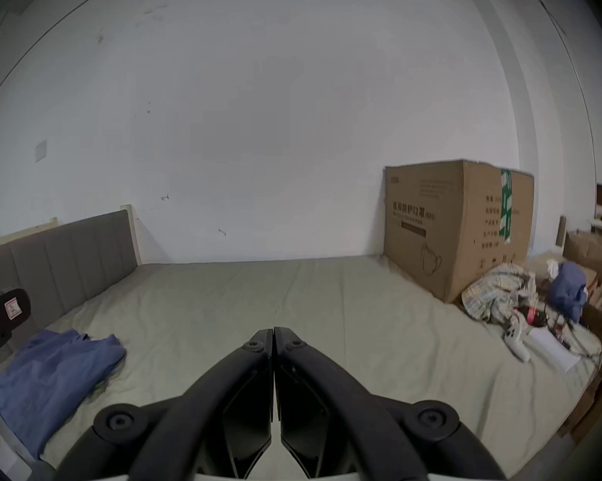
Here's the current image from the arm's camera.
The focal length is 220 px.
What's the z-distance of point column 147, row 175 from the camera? about 103.3 cm
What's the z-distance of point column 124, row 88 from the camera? about 85.7 cm
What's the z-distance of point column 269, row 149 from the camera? about 106.9 cm
